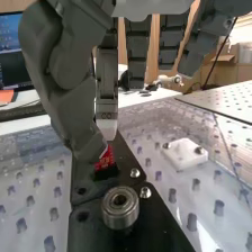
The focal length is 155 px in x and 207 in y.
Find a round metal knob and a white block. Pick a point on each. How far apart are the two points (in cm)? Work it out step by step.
Round metal knob: pixel (121, 207), depth ≈ 9.2 cm
White block: pixel (187, 153), depth ≈ 16.6 cm
Offset across the image ≈ 7.0 cm
Depth offset = 16.6 - 9.2 = 7.4 cm
Straight-line distance = √(offset across the image² + depth offset²) = √(7.0² + 7.4²) = 10.2 cm
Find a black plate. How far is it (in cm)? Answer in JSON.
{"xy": [148, 225], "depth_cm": 9.8}
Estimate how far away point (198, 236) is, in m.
0.10
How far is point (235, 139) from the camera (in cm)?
19.0
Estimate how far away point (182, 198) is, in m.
0.13
